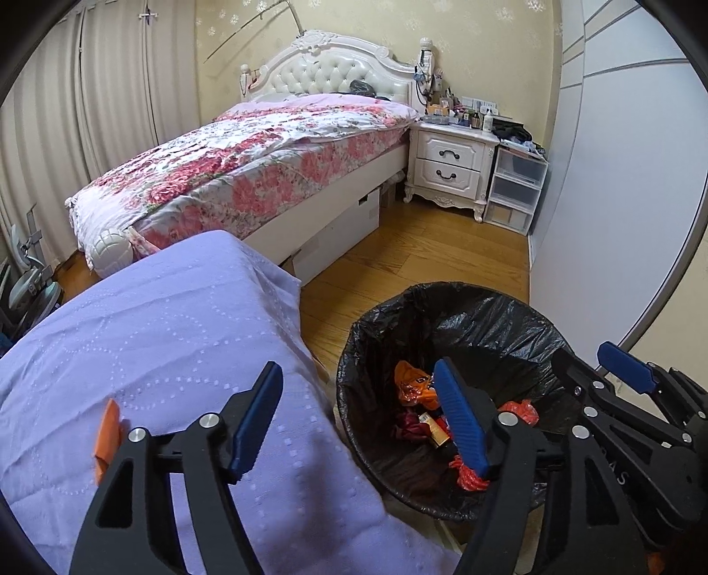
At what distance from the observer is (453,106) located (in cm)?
140.6

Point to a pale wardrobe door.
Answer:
[620,176]

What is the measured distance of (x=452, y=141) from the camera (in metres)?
1.31

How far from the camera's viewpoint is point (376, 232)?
1456mm

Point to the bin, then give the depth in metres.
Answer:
[443,300], 0.327 metres

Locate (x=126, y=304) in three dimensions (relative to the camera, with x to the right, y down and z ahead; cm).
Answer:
(-23.6, 0.8, 20.2)

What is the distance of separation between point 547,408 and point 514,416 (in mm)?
251

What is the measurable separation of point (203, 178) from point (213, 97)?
9.591 ft

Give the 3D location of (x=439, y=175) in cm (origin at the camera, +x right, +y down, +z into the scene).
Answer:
(49.7, -74.0, 148.0)

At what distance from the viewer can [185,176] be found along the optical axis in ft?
1.63

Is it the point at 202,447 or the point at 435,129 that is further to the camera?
the point at 435,129

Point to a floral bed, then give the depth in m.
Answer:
(248, 154), 0.620 m

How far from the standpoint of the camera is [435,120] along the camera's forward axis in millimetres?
1375

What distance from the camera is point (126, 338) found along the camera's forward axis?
173 mm

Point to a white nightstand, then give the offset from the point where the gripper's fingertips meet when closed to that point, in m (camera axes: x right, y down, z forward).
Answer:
(452,163), offset (0.556, -0.825, 1.266)

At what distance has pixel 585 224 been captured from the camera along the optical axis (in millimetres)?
576

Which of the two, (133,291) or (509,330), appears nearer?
(133,291)

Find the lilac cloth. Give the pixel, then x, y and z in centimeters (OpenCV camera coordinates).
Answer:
[155, 332], at (-16.8, 2.9, 17.9)

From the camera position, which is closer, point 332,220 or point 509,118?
point 332,220

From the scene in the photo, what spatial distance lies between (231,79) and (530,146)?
2.92 m

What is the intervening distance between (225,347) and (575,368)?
0.22 m

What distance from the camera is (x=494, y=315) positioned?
309 mm
